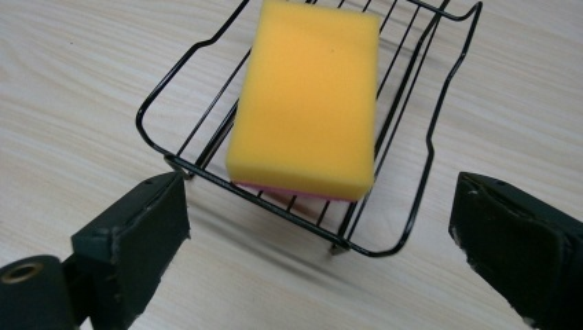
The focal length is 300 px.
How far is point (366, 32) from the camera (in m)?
0.17
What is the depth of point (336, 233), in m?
0.19
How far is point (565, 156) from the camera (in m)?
0.22
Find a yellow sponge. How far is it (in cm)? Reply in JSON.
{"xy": [300, 151], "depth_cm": 14.0}
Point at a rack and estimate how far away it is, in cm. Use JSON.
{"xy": [414, 18], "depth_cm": 26.5}
